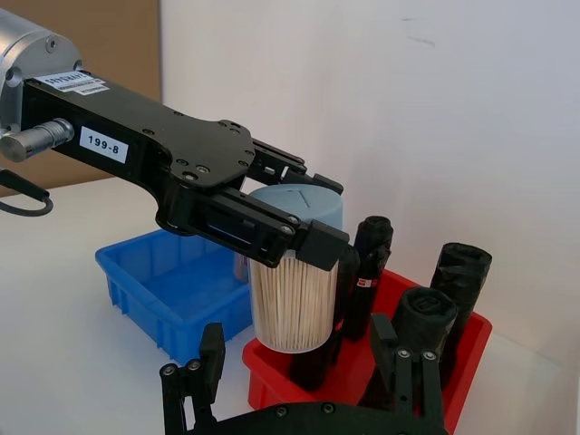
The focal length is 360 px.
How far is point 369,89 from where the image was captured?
1.699 ft

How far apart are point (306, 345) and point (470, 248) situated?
23.9 cm

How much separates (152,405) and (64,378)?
0.323ft

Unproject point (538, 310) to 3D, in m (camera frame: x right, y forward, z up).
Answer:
(0.324, 0.458, -0.120)

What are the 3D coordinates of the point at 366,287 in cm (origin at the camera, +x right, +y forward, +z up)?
(8.9, 41.0, -8.0)

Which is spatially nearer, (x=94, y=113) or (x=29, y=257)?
(x=94, y=113)

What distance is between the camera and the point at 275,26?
23.13 inches

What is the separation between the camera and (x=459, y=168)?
1.539 ft

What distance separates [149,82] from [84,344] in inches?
23.90

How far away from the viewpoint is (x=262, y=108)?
0.656 metres

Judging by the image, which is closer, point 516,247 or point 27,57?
point 27,57

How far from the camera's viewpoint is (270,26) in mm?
593

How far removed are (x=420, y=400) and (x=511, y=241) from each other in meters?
0.403

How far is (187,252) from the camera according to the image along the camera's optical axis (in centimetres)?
53.2

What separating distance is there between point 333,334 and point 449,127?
1.013 ft

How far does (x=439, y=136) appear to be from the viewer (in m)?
0.473

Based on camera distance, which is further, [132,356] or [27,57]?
[132,356]

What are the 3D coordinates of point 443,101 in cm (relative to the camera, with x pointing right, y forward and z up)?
(20.0, 45.8, 15.1)

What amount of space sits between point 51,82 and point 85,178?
27.43 inches

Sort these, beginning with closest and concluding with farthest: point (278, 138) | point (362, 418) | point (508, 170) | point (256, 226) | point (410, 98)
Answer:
point (362, 418)
point (256, 226)
point (508, 170)
point (410, 98)
point (278, 138)

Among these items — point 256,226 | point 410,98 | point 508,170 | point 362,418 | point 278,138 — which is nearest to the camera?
point 362,418

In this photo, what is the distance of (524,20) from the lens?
1.257 ft

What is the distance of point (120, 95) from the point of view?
6.84 inches
